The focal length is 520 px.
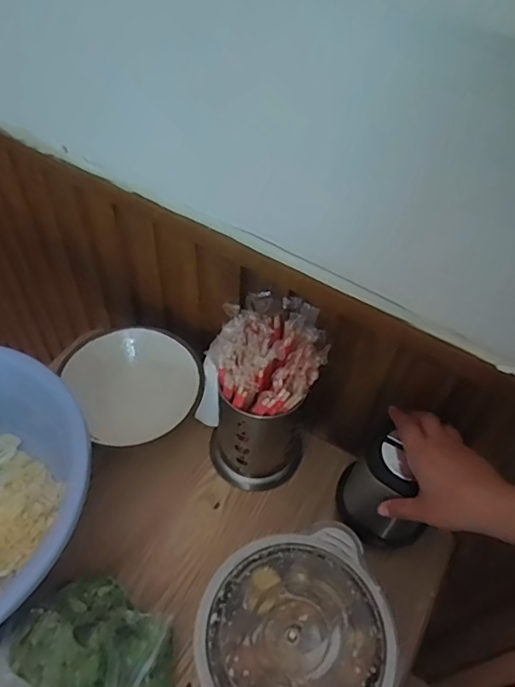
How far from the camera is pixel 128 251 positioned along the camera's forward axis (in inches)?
26.49

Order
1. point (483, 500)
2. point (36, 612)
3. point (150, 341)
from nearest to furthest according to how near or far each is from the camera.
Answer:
point (483, 500)
point (36, 612)
point (150, 341)

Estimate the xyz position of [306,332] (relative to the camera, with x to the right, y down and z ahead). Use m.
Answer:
(0.051, -0.011, 0.535)

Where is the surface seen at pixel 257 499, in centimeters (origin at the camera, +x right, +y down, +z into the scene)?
(-0.1, 19.5, 64.7)

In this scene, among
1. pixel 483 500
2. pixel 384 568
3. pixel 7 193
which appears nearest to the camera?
pixel 483 500

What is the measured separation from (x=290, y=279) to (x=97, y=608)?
1.198 feet

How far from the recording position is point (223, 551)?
2.034ft

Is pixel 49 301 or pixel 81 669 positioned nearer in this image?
pixel 81 669

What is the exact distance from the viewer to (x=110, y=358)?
65.8 cm

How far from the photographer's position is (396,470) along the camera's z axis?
1.687ft

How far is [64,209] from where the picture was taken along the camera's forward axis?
69.9 cm

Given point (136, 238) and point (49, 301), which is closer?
point (136, 238)

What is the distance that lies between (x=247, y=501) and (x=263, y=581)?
0.143 m

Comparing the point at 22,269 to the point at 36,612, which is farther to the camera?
the point at 22,269

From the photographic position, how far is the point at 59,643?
440 millimetres

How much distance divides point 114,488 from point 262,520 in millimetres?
184

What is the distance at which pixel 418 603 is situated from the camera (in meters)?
0.581

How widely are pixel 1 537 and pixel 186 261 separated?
1.223ft

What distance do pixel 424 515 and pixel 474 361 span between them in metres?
0.149

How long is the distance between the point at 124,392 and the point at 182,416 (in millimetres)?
81

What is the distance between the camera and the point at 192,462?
2.163 ft

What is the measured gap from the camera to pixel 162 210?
57.4cm

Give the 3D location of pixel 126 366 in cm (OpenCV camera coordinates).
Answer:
(-16.8, 3.0, 66.5)
